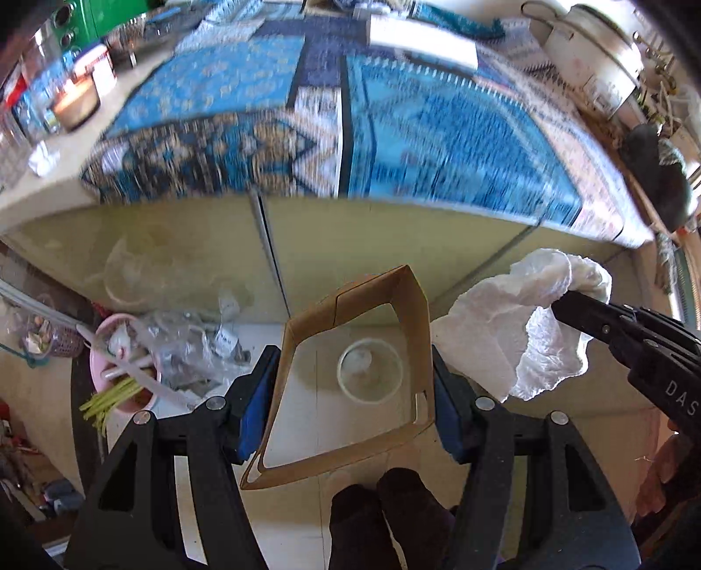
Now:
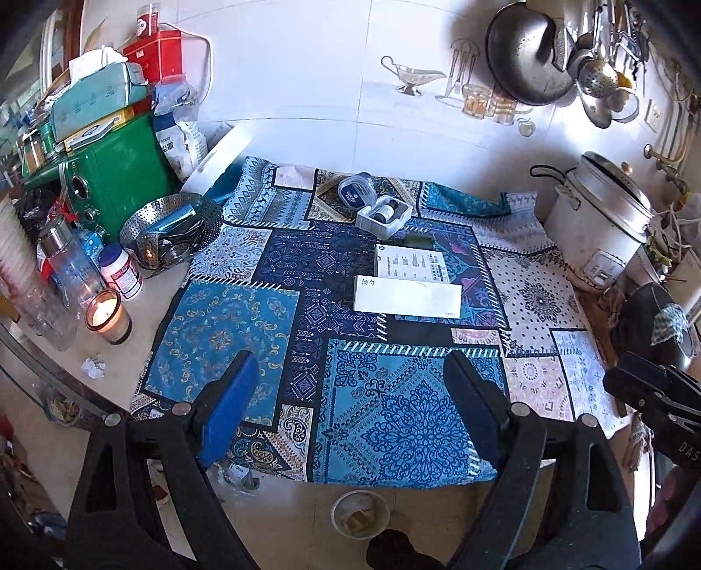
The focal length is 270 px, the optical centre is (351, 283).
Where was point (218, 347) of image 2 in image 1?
[210, 73]
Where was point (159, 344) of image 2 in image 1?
[133, 98]
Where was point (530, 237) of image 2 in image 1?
[526, 56]
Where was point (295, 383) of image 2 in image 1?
[314, 76]
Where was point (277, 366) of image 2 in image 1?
[287, 70]
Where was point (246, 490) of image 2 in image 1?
[237, 363]
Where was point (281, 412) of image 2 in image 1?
[297, 93]
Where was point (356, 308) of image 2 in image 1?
[371, 42]
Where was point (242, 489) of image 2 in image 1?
[232, 362]
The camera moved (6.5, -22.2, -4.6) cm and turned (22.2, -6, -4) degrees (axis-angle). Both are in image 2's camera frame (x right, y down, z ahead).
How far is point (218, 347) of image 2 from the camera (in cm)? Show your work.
In image 1: (210, 73)
Lens distortion: too large to triangulate
Estimated depth ~ 31.7 cm
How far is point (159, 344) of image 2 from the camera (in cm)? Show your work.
In image 1: (133, 98)
Lens distortion: too large to triangulate
Estimated depth ~ 30.3 cm
